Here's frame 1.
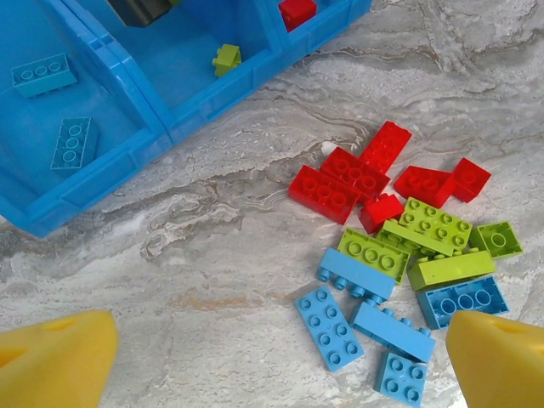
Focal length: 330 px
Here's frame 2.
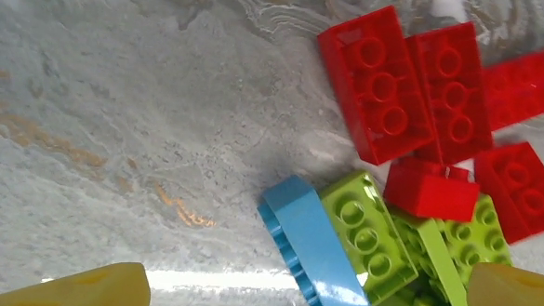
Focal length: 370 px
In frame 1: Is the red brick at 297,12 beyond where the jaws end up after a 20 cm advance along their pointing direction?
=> yes
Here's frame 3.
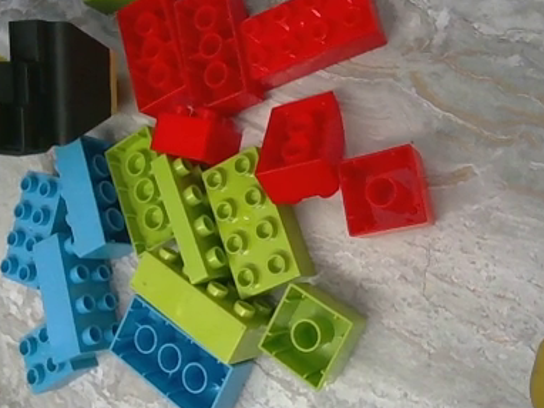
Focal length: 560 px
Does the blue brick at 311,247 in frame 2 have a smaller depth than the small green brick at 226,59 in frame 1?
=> yes
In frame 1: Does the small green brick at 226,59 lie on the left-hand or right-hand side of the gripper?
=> left
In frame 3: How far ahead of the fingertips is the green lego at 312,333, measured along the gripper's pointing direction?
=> about 11.2 cm
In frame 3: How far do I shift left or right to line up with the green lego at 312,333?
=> right by 2.4 cm
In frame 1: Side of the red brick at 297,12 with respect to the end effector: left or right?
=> right
